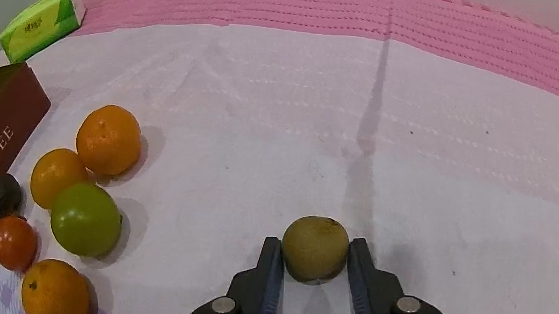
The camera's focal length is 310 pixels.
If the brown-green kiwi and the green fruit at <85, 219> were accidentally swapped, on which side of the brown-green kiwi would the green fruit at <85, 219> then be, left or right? right
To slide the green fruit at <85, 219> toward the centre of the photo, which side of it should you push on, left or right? left
